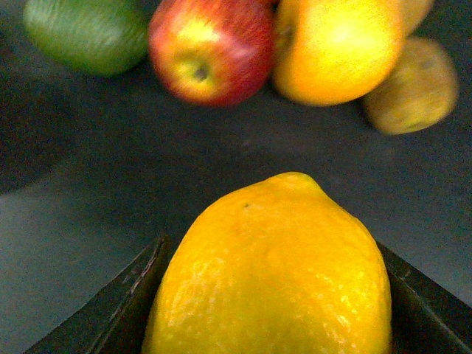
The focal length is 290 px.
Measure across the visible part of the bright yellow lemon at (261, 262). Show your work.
True size ≈ 5.6 cm
Endpoints: (169, 262), (383, 262)
Apparent size = 383 − 169 = 214 px
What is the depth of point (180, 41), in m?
0.157
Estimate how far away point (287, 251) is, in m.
0.066
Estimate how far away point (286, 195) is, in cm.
8.0
